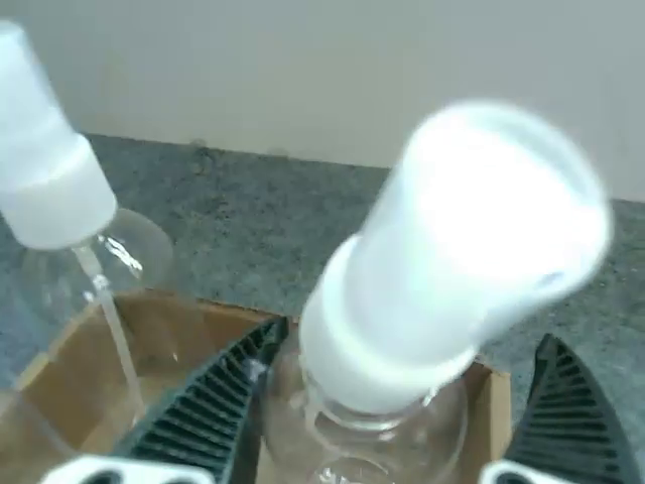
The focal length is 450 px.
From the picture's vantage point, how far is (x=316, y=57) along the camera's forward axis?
0.893 ft

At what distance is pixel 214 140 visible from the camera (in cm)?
33.5

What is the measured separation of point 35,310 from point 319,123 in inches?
8.69

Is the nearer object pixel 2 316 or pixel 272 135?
pixel 2 316

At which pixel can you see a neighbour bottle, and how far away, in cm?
(50, 182), 9.7 cm

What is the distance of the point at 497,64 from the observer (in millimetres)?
245

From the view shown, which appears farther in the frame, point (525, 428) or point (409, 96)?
point (409, 96)

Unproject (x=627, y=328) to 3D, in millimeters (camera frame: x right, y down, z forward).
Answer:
(132, 38, 205)

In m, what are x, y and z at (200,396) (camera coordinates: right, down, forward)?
(-0.027, 0.031, 0.092)

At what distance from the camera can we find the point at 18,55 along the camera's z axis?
0.09 m

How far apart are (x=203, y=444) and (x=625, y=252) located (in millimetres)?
237

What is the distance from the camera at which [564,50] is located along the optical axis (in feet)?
0.76

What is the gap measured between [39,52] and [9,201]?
0.998 feet

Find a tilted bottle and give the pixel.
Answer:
(454, 253)

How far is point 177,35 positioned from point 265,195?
0.377 feet

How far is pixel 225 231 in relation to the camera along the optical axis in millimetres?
266

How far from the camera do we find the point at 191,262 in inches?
9.77

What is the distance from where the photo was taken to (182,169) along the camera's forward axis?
318 mm
